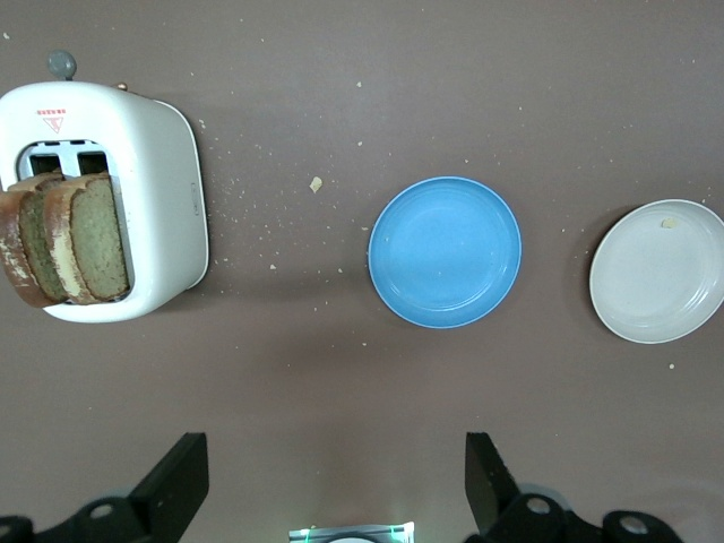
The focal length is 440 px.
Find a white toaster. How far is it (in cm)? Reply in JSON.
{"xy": [76, 127], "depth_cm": 38.4}
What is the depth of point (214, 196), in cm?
55.8
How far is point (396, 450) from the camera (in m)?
0.653
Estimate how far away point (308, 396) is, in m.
0.627
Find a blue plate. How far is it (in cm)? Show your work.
Location: (446, 238)
Edge pixels: (369, 252), (520, 252)
Apparent span = 520 - 369 = 151 px
Actual span: about 19.9 cm
Distance from the camera = focal length * actual span / apparent span = 440 * 19.9 / 151 = 58.0 cm
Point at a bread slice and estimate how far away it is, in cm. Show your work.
Location: (82, 221)
Edge pixels: (73, 179), (95, 302)
Apparent span = sqrt((95 - 73)^2 + (302 - 179)^2) = 125 px
Actual span: about 10.3 cm
Distance from the camera = focal length * actual span / apparent span = 440 * 10.3 / 125 = 36.3 cm
